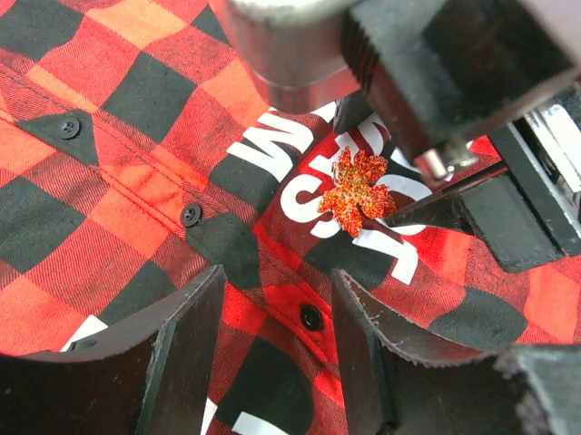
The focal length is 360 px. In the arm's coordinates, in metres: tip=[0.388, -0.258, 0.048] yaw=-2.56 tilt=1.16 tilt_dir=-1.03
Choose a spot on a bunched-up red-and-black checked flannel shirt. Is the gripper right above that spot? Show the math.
Bunched-up red-and-black checked flannel shirt: at (178, 131)
Where the gripper would land: (274, 287)
Offset right in the image ≈ -0.054 m
Offset up in the image ≈ 0.085 m
Image right, in the arm's axes = (cos(yaw), sin(yaw)) = (cos(-2.56), sin(-2.56)) = (-0.836, -0.549)
Image up, in the arm's axes = (-sin(yaw), cos(yaw)) = (0.549, -0.836)
Move = offset right × image right + offset up × image up = -0.054 × (-0.836, -0.549) + 0.085 × (0.549, -0.836) = (0.092, -0.041) m
Target = tip + move = (0.388, -0.258) + (0.092, -0.041) = (0.480, -0.299) m
Length of the move = √(0.092² + (-0.041)²) = 0.101 m
Lined up (within 0.02 m)? 0.101 ≥ 0.02, so no
